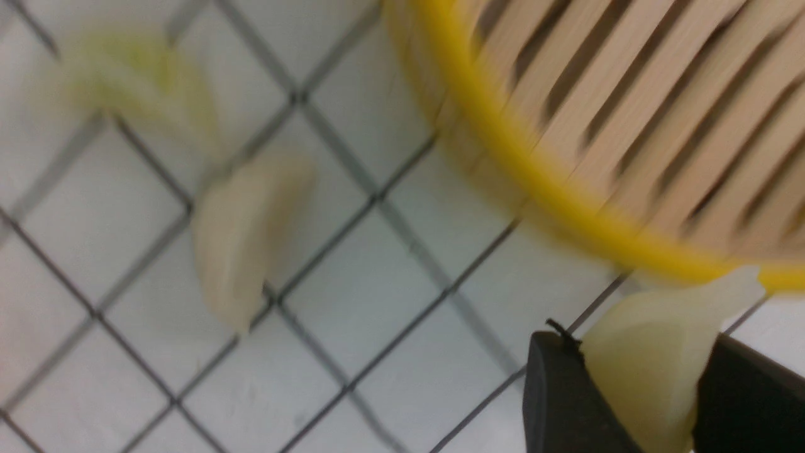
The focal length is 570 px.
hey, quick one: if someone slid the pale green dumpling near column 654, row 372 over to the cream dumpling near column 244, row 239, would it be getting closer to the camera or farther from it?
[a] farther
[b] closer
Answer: [a] farther
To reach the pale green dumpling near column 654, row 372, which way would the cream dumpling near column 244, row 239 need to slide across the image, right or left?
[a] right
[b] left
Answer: [a] right
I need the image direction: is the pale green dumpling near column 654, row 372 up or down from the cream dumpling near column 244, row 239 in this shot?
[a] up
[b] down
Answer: [b] down
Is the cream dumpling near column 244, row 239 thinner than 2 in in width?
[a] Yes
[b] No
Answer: [a] Yes
